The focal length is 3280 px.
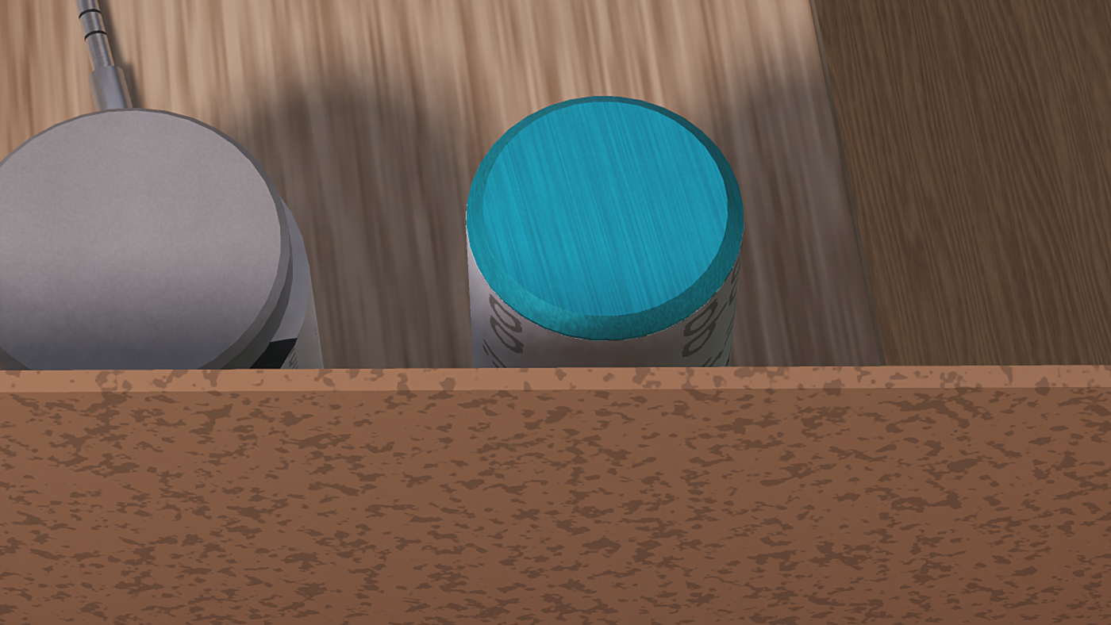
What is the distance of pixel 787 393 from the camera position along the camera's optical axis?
646 mm

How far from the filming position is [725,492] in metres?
0.69

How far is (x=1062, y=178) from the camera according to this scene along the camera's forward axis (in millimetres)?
1725

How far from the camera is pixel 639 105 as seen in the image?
78.8 cm

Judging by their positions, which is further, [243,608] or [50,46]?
[50,46]

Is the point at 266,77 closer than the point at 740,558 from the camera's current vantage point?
No

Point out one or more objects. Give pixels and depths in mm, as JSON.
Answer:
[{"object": "can", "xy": [603, 241], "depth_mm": 771}]

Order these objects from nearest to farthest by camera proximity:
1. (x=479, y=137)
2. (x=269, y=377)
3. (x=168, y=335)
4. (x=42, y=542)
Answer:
(x=269, y=377) → (x=42, y=542) → (x=168, y=335) → (x=479, y=137)

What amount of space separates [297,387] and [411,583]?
10.1cm

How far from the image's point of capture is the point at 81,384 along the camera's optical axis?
645mm

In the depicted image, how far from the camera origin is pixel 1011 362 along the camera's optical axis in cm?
167.6

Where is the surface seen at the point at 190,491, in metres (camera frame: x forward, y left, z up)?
(0.687, 0.076, -0.038)

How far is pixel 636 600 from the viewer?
2.436 feet

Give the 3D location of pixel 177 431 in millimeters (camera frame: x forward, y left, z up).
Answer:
(661, 76, -24)

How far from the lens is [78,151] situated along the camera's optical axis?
31.19 inches

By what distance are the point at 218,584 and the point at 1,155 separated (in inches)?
9.11

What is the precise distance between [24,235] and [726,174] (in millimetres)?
168

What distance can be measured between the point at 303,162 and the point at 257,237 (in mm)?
142
